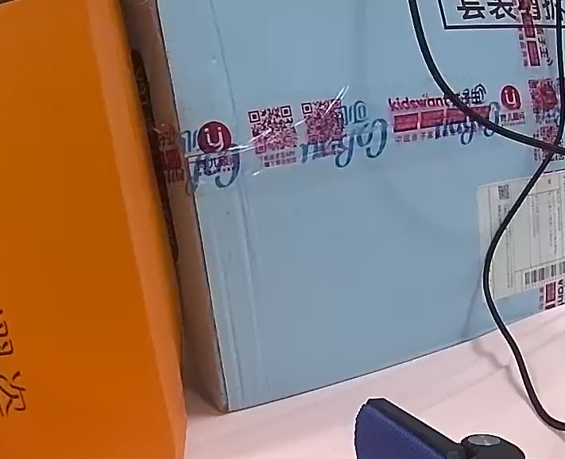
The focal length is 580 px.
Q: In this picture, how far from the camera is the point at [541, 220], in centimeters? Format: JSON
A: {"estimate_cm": 37.6}
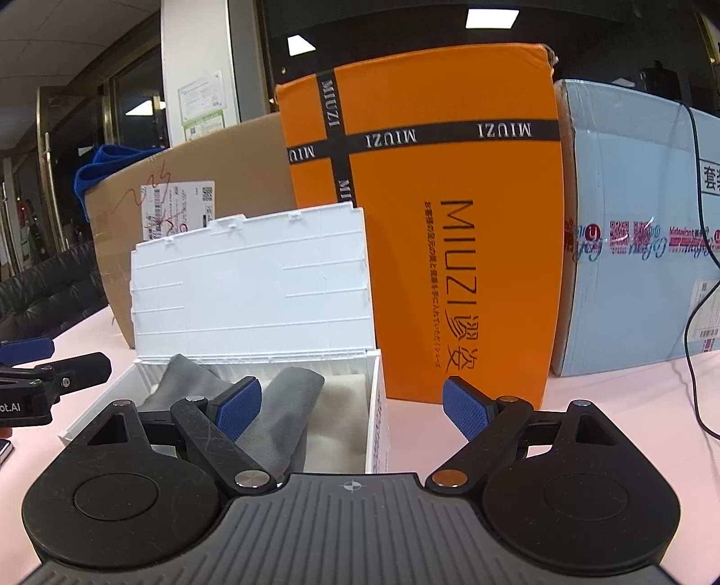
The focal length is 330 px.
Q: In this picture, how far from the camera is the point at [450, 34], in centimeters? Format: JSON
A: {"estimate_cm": 257.2}
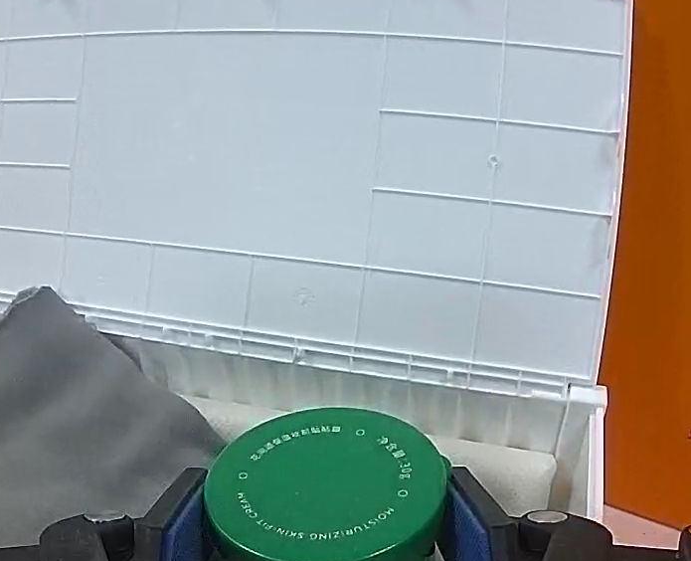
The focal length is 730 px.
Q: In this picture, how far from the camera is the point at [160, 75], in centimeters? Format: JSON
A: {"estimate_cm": 19.0}
